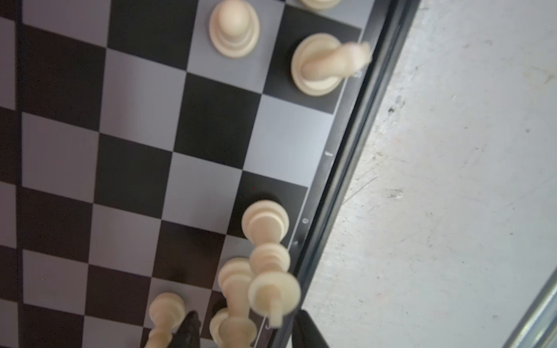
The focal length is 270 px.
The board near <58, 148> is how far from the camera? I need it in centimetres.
9.0 centimetres

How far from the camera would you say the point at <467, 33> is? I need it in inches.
4.8 inches

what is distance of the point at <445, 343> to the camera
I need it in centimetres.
17.3 centimetres

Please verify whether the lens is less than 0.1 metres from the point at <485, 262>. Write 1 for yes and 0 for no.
0

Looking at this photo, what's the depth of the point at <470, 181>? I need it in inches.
5.6 inches

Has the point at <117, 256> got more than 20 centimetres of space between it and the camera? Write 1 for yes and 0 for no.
0

